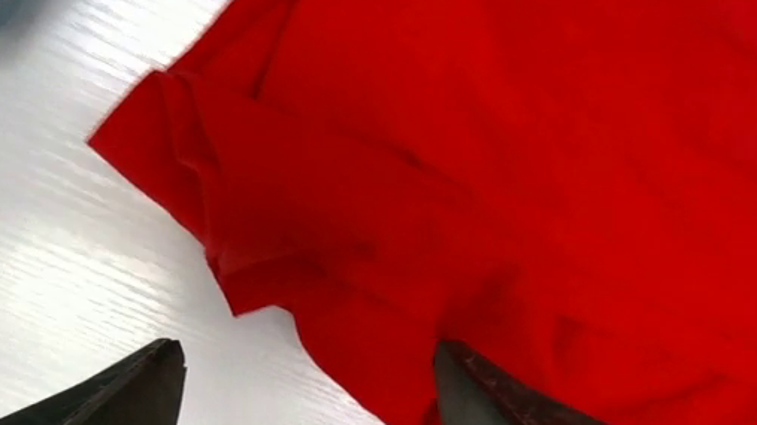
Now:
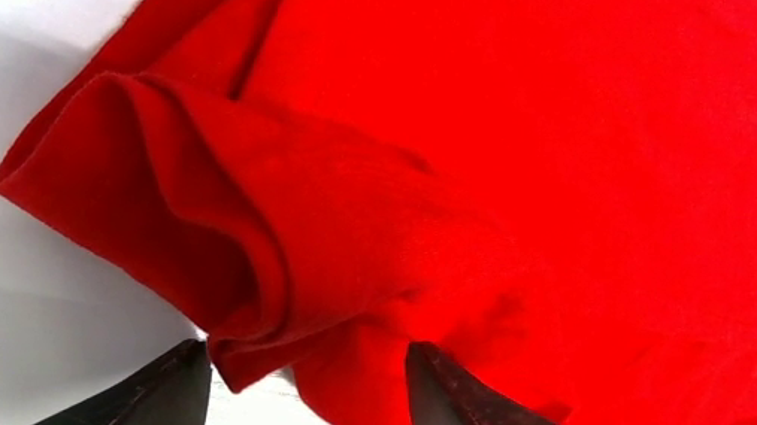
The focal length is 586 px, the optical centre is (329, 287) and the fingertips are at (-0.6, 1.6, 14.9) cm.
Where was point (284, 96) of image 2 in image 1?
[292, 93]
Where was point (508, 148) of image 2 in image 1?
[503, 155]
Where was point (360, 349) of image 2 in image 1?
[351, 315]
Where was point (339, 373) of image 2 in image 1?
[332, 334]
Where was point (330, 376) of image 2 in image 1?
[325, 335]
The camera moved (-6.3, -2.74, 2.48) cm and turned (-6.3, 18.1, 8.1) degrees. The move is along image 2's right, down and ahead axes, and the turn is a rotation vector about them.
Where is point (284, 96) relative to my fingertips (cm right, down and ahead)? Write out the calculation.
Same point in image 1: (292, 93)
Lens distortion: small
Without the rotation = (292, 93) rotated by (6.3, -18.1, -8.1) degrees = (53, 20)
Disparity in x = 53 - 284 = -231 px
Pixels from centre = 53 - 329 = -276 px
Depth = (focal length · move right - pixels from centre · move ahead) / disparity = (586 · (-6.3) - (-276) · 2.48) / (-231) = (-3691.8 - (-684.48)) / (-231) = -3007.32 / (-231) = 13.0 cm
Right of the camera = (x - centre x) · depth / focal length = (284 - 329) · 13.0 / 586 = -1.0 cm
Down from the camera = (y - centre y) · depth / focal length = (96 - 287) · 13.0 / 586 = -4.2 cm
From the fingertips = (right, down, depth) - fingertips = (-1.0, -4.2, 13.0) - (-0.6, 1.6, 14.9) = (-0.4, -5.8, -1.9) cm
Between the fingers? no
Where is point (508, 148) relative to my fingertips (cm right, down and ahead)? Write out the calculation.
Same point in image 1: (503, 155)
Lens distortion: small
Without the rotation = (503, 155) rotated by (6.3, -18.1, -8.1) degrees = (291, 81)
Disparity in x = 291 - 508 = -217 px
Pixels from centre = 291 - 329 = -38 px
Depth = (focal length · move right - pixels from centre · move ahead) / disparity = (586 · (-6.3) - (-38) · 2.48) / (-217) = (-3691.8 - (-94.24)) / (-217) = -3597.56 / (-217) = 16.6 cm
Right of the camera = (x - centre x) · depth / focal length = (508 - 329) · 16.6 / 586 = 5.1 cm
Down from the camera = (y - centre y) · depth / focal length = (148 - 287) · 16.6 / 586 = -3.9 cm
From the fingertips = (right, down, depth) - fingertips = (5.1, -3.9, 16.6) - (-0.6, 1.6, 14.9) = (5.7, -5.5, 1.7) cm
Between the fingers? no
